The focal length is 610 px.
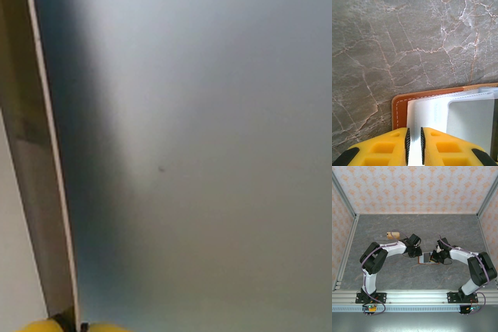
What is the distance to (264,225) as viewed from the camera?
3.47 inches

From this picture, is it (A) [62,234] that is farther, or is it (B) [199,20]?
(A) [62,234]

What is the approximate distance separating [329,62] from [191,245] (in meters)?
0.04

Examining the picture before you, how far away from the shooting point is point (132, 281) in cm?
10.4

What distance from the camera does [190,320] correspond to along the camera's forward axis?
4.05 inches

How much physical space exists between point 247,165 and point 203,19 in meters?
0.02

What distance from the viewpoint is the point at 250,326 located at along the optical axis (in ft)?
0.32

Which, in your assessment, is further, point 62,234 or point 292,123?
point 62,234

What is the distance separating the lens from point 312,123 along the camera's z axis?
0.08 metres

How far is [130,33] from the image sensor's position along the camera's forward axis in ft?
0.28

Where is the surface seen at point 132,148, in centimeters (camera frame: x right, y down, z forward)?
(-0.5, -0.3, 9.2)

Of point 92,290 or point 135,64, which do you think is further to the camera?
point 92,290

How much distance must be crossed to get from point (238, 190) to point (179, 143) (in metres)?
0.01

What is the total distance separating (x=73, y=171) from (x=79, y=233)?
0.01m

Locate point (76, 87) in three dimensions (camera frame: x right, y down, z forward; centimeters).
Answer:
(-1.4, -1.2, 9.2)

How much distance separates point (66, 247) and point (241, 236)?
29 mm

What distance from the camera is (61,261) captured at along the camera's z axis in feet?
0.33

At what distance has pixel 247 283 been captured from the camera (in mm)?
94

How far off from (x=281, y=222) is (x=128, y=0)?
0.121ft

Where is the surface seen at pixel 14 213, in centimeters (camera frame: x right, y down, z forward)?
(-2.7, 0.8, 10.5)

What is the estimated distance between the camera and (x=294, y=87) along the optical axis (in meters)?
0.08
